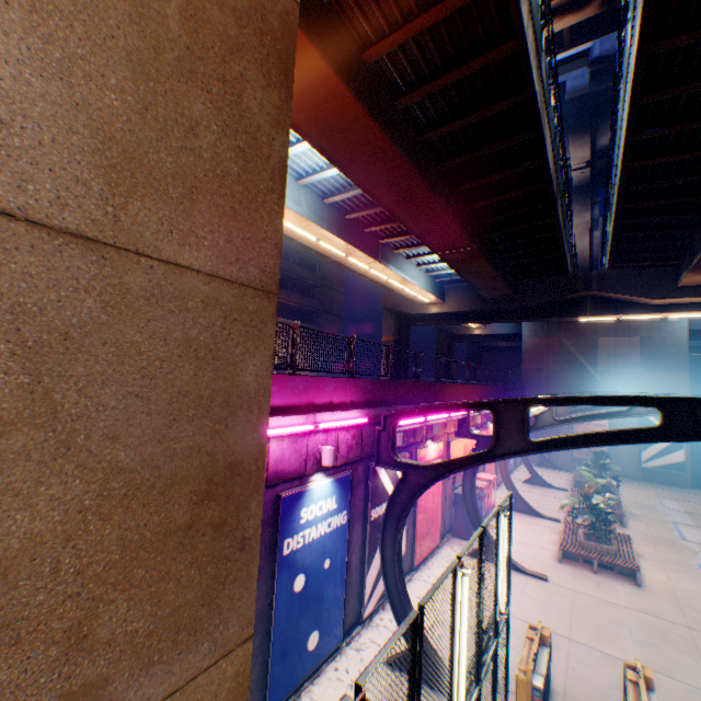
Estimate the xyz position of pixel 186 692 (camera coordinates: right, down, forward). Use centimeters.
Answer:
(-60, 126, 129)

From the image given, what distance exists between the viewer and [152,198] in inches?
46.6

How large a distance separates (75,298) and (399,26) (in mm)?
10584

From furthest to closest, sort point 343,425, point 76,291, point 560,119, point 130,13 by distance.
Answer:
1. point 560,119
2. point 343,425
3. point 130,13
4. point 76,291

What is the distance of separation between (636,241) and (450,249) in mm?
10929

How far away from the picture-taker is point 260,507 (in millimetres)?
1576

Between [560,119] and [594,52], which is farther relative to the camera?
[594,52]

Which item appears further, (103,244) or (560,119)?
(560,119)

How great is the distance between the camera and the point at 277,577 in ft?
23.9

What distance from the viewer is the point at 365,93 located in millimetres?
8898

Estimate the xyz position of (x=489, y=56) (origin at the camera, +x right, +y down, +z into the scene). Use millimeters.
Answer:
(3456, -7335, 8742)

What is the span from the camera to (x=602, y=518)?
1455 centimetres

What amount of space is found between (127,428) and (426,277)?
2667 cm

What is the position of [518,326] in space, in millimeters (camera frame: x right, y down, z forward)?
(18693, -2618, 38969)

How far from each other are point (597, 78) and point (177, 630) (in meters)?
37.6

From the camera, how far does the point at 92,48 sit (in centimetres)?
104

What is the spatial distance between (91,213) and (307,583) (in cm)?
907

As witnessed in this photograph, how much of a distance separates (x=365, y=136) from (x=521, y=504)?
20.3m

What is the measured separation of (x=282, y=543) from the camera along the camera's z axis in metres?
7.38

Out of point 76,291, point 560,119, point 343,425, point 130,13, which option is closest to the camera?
point 76,291

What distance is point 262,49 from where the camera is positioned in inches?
61.9

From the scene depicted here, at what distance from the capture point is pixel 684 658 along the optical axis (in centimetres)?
959

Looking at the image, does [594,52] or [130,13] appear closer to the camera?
[130,13]
